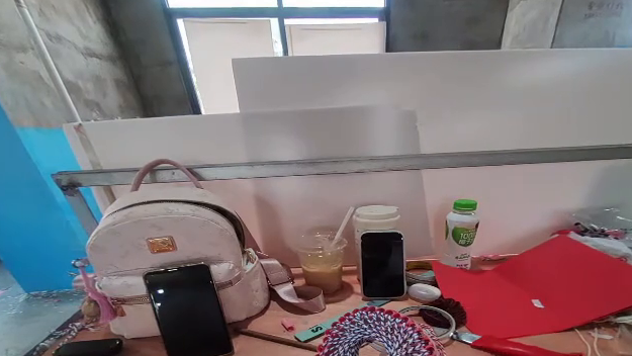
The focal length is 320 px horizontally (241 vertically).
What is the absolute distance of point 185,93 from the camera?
12.257 feet

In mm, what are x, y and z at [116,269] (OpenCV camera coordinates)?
(-254, 154, 403)

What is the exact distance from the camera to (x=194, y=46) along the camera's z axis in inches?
138.17

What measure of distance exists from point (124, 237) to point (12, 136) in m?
1.898

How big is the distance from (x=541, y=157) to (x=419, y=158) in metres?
0.245

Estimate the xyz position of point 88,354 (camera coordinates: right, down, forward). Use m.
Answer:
(-0.312, 0.315, 0.393)

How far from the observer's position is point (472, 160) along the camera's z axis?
1.860ft

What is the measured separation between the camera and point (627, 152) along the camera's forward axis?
624 millimetres

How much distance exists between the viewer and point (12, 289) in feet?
8.185

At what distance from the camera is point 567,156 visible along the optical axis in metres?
0.627

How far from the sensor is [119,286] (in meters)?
0.390

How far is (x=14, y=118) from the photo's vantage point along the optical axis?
70.88 inches

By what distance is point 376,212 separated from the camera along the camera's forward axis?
0.528 m

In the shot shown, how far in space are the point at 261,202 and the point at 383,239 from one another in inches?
12.56

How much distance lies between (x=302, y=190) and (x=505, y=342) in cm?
47.0

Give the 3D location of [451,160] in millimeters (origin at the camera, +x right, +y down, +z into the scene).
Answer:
(234, -37, 560)
